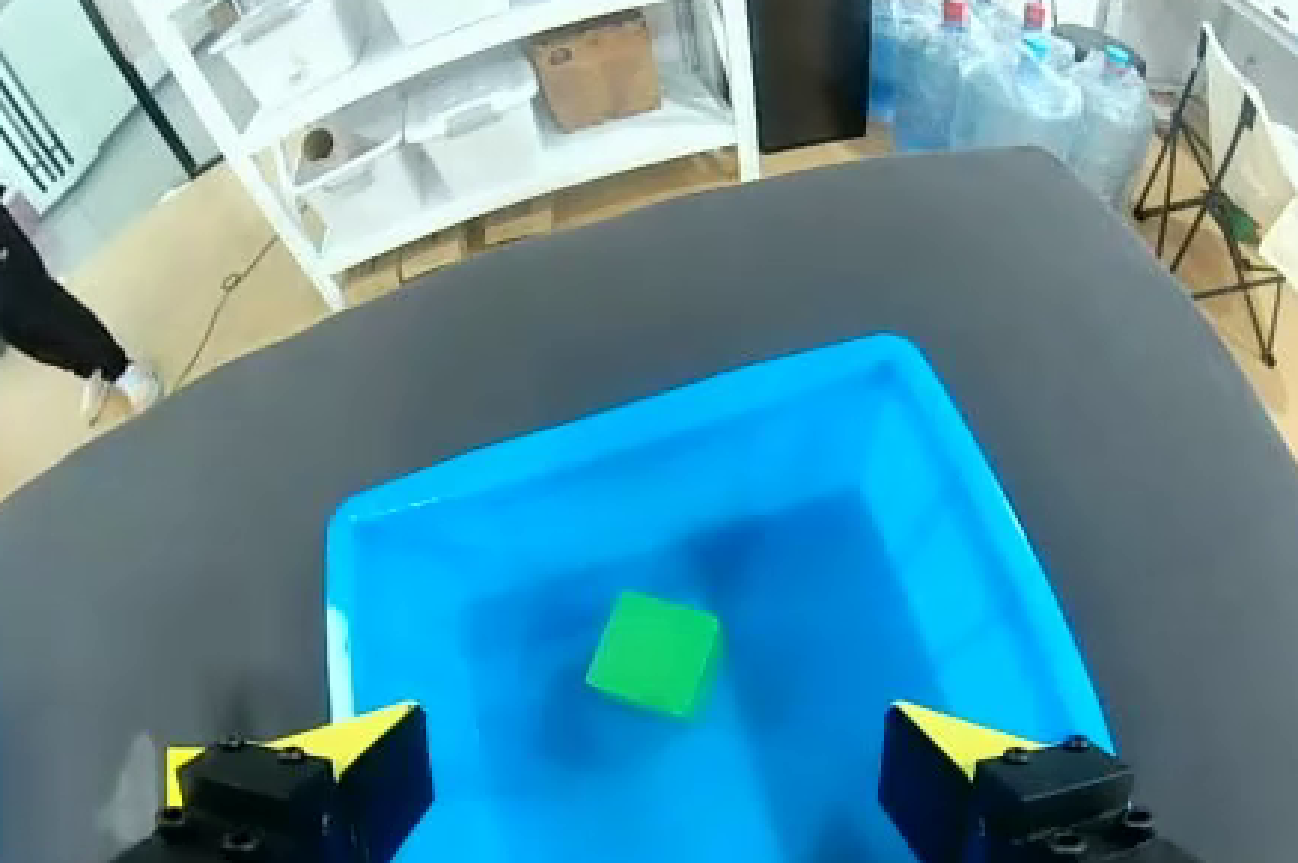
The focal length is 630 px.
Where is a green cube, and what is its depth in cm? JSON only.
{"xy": [653, 662], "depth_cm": 16.5}
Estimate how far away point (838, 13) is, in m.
1.114
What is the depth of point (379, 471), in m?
0.254
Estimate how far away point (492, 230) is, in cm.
139.7
